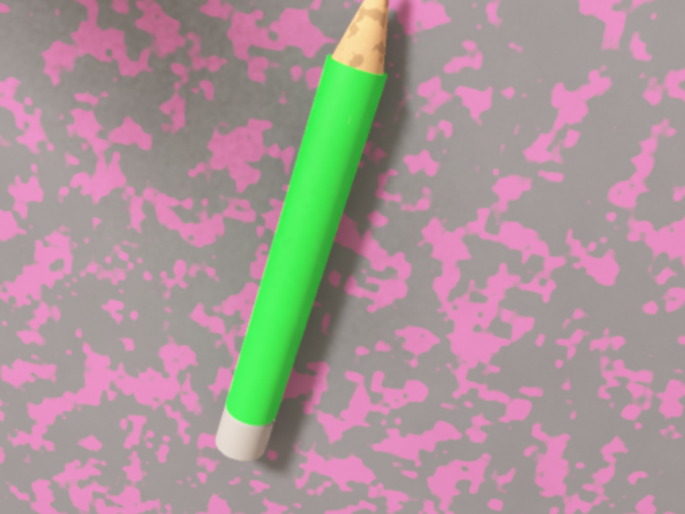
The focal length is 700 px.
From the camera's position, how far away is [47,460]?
0.219m

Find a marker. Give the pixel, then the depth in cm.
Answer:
(308, 225), 16.5 cm

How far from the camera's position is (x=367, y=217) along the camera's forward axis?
17.7cm

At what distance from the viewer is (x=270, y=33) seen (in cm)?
16.5

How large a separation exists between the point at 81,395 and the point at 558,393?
137 mm

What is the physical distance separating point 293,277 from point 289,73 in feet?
0.160

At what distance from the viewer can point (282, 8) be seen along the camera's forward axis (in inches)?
6.42

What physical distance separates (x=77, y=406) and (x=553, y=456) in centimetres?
13.9

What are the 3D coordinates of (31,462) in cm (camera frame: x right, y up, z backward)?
(-9.6, -6.3, -22.0)

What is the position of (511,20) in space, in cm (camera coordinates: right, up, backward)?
(3.8, 5.3, -15.7)

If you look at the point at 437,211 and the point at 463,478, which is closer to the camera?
the point at 437,211

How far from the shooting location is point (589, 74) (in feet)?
0.518

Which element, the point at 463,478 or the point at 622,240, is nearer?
the point at 622,240

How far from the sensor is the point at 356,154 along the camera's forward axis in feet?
0.529

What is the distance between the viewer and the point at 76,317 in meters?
0.200

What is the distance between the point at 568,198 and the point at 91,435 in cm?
15.4

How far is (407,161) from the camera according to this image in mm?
171
